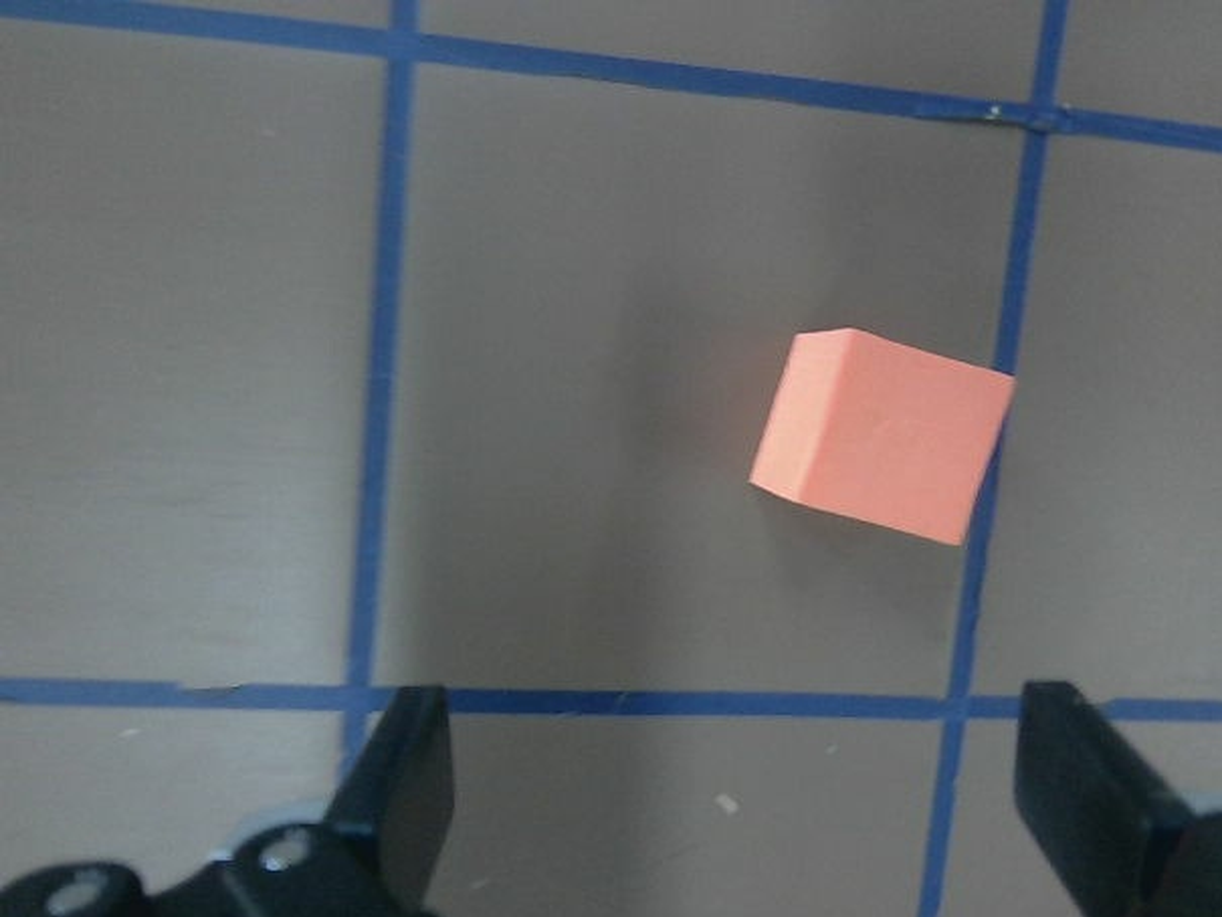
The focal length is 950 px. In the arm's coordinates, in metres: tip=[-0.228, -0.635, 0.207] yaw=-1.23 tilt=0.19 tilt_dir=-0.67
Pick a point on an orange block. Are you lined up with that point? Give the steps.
Orange block: at (881, 433)
Where the gripper would land: (617, 527)
Error right in the image ≈ 0.083 m
Error up in the image ≈ 0.037 m
Image right, in the arm's axes = (cos(yaw), sin(yaw)) = (cos(-1.23), sin(-1.23)) = (0.334, -0.942)
Image up, in the arm's axes = (-sin(yaw), cos(yaw)) = (0.942, 0.334)
Move = error right × image right + error up × image up = 0.083 × (0.334, -0.942) + 0.037 × (0.942, 0.334) = (0.063, -0.066) m
New position = tip + move = (-0.228, -0.635) + (0.063, -0.066) = (-0.165, -0.701) m
Length of the move = √(0.063² + (-0.066)²) = 0.091 m
Lined up (within 0.02 m)? 0.091 ≥ 0.02, so no
